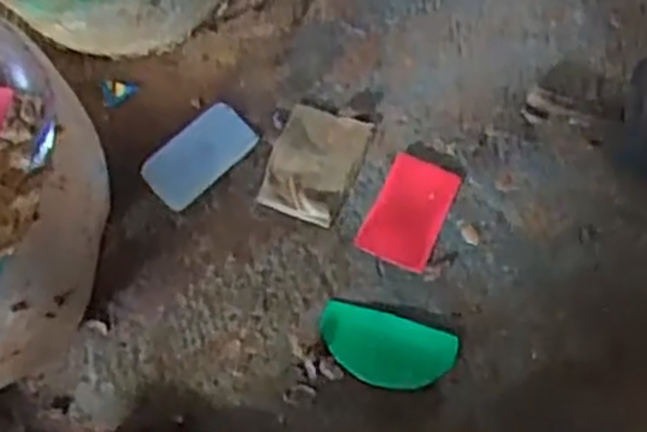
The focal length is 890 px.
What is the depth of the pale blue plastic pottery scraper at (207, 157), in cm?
60.0
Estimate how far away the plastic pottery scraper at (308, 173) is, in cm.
59.9
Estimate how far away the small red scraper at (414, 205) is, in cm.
58.4
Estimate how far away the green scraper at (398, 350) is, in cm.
54.8
